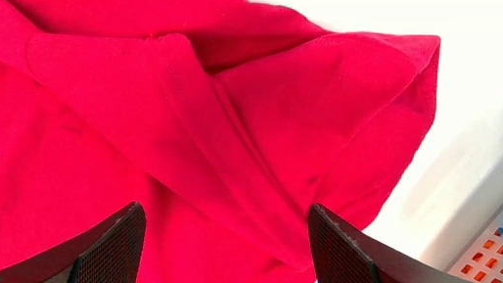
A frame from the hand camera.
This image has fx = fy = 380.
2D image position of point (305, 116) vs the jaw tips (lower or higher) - higher
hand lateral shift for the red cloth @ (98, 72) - left 6 centimeters
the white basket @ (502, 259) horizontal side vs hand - right
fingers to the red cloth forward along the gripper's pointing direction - 7 centimeters
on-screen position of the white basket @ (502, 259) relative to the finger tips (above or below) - below
